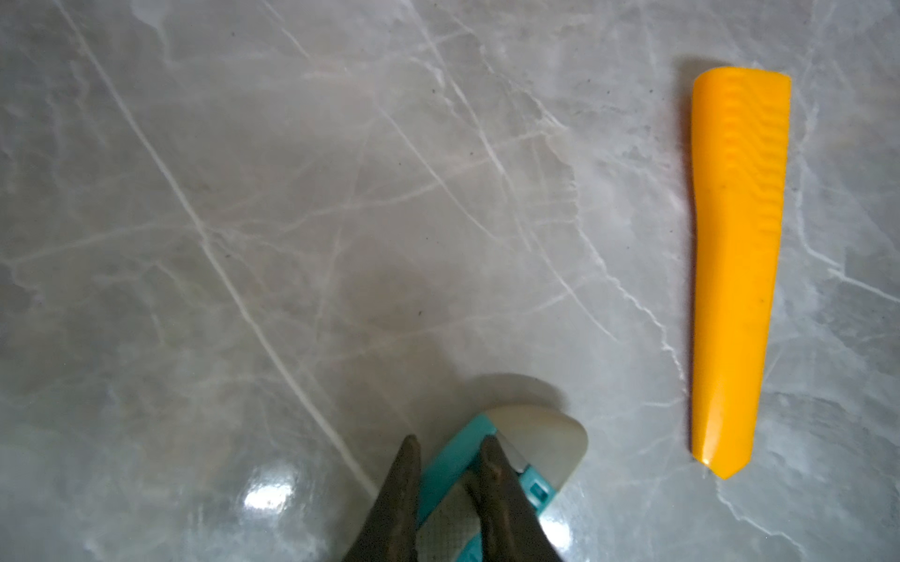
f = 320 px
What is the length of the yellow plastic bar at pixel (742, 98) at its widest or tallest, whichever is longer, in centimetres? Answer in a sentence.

The longest visible dimension of the yellow plastic bar at pixel (742, 98) is 14.0 centimetres.

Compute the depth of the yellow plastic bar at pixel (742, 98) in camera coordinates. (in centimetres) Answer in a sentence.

Seen from the camera, the yellow plastic bar at pixel (742, 98) lies at a depth of 11.2 centimetres.

